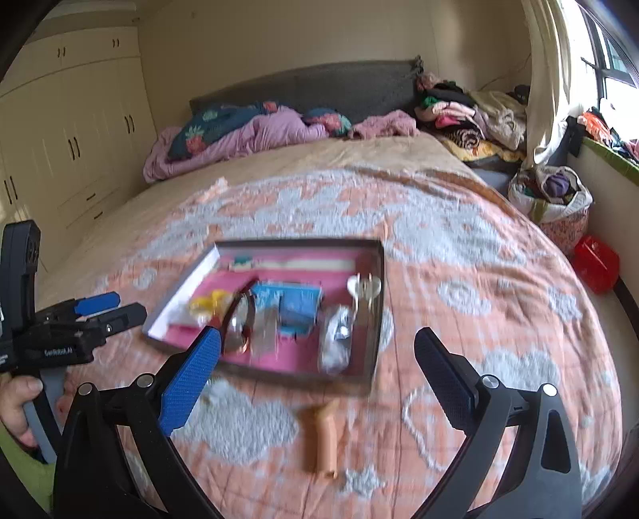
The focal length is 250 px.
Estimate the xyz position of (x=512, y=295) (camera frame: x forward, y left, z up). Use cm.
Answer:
(25.7, -26.8, -4.6)

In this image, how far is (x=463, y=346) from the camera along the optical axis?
224mm

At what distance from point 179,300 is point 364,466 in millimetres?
337

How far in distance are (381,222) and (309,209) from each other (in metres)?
0.17

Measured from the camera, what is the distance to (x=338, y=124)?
135.5 centimetres

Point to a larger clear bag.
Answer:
(338,339)

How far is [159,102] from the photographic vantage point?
1.92 metres

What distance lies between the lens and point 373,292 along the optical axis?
0.27m

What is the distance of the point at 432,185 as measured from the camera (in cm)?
57.4

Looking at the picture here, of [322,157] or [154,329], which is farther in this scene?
[322,157]

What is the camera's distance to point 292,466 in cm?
16.3

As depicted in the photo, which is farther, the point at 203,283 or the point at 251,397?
the point at 203,283

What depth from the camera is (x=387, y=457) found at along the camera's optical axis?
0.507ft

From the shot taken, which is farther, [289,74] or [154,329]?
[289,74]

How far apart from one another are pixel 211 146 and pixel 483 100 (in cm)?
189.0

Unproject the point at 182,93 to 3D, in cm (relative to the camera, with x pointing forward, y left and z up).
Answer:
(186.5, 144.5, 180.7)

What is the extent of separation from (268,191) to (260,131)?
34.74 inches

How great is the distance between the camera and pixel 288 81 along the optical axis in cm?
164.5
